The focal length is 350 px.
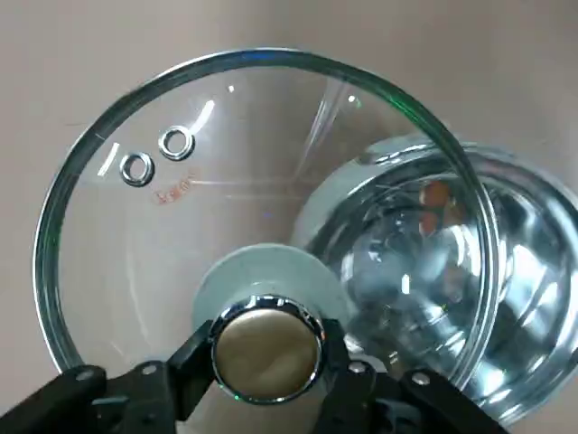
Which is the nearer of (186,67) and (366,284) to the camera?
(186,67)

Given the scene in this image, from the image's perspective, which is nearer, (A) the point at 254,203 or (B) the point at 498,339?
(B) the point at 498,339

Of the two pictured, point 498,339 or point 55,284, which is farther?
point 498,339

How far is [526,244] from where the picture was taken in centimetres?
26.7

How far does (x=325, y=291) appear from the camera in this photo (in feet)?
0.510

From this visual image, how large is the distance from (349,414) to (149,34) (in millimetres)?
394

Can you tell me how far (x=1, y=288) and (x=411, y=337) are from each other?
1.497ft

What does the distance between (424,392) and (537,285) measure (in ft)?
0.781

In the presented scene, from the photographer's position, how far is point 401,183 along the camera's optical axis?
0.216 metres

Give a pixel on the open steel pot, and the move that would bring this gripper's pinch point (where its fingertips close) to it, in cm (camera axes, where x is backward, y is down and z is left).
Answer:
(515,272), offset (-11.9, -1.1, -18.6)

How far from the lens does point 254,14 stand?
349mm

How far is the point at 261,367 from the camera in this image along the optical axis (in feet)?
0.410

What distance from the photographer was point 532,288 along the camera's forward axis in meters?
0.274

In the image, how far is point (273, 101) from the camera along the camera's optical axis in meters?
0.305

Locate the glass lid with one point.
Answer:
[227, 181]

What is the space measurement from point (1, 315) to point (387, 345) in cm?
45.0

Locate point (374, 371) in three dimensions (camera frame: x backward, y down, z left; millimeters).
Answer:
(-105, 45, -25)

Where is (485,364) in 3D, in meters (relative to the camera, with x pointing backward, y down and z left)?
(-0.289, 0.119, -0.162)

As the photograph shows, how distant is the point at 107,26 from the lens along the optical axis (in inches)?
13.90
